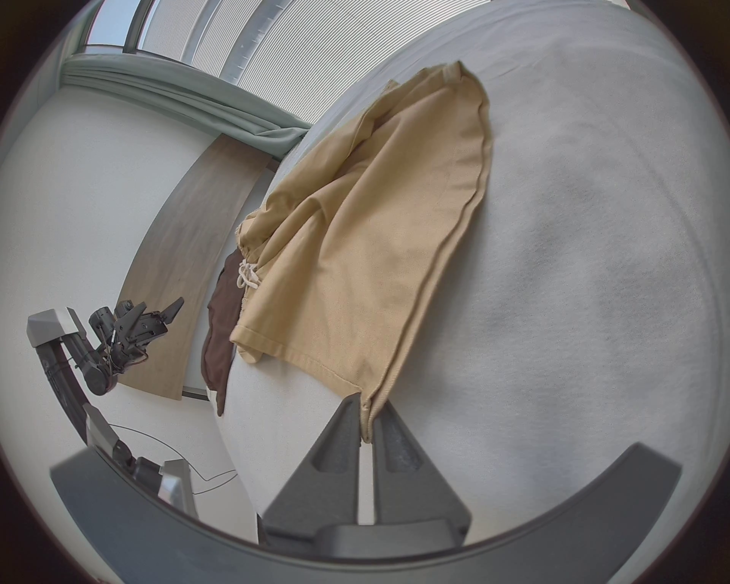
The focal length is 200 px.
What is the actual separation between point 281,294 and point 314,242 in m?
0.056

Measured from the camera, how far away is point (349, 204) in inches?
5.58

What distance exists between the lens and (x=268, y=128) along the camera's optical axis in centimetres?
87.4

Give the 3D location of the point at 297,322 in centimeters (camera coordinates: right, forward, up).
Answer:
(-5.5, 15.9, -2.5)

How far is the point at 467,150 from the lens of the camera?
0.300 feet

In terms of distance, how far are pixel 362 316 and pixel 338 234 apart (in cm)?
7.4

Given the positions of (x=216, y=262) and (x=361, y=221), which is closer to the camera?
(x=361, y=221)

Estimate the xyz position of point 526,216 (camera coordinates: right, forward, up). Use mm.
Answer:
(72, 68, 34)

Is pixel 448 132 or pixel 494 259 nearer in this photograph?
pixel 494 259

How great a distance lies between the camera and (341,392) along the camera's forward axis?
0.109 metres

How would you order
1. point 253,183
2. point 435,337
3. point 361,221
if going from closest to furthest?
point 435,337
point 361,221
point 253,183

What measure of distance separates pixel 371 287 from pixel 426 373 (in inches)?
2.18

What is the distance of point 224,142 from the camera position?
881 millimetres

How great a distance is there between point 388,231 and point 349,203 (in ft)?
0.152

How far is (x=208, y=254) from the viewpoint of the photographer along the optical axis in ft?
2.596

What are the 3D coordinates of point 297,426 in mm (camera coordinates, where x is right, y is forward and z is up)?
(-55, 140, -110)

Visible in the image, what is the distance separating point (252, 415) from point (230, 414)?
0.545ft

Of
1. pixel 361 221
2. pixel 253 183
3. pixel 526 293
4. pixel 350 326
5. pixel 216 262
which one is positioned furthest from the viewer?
pixel 253 183

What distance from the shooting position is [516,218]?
0.234 feet

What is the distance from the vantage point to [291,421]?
0.149m

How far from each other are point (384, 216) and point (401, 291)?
58mm

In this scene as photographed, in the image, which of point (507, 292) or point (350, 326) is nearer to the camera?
point (507, 292)

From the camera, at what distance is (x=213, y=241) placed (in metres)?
0.820
